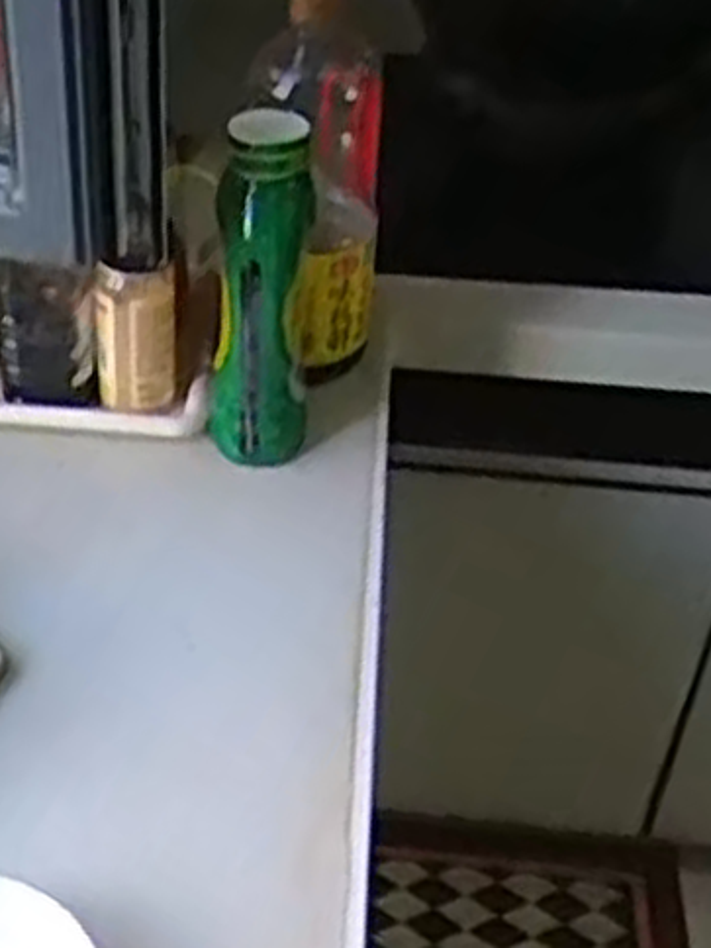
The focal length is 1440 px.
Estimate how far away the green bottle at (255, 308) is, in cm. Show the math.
Opposite edges: (266, 106), (253, 466)
Actual size ≈ 25.6 cm
Apparent size = √((266 − 253)² + (466 − 106)²) = 360 px
Depth = focal length × actual size / apparent size = 1440 × 25.6 / 360 = 102.4 cm
